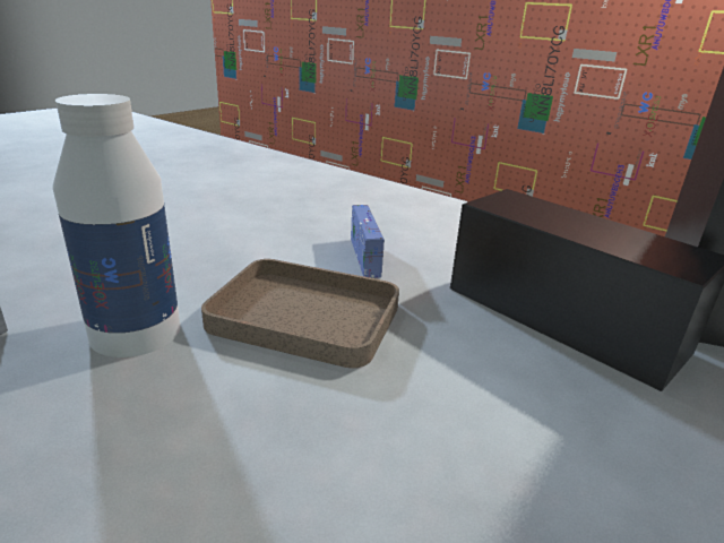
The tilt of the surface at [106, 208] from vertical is 0°.
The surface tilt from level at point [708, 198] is 90°.
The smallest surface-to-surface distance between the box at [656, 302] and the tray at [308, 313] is 4.3cm.
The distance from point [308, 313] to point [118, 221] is 11.8cm.
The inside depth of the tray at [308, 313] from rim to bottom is 1.1cm.
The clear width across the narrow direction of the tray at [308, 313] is 7.2cm.
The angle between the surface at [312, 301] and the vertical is 90°.
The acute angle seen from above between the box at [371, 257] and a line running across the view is 81°.
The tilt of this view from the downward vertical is 63°.
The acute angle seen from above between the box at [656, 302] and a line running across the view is 47°.
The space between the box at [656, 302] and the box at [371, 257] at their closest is 4.7cm.
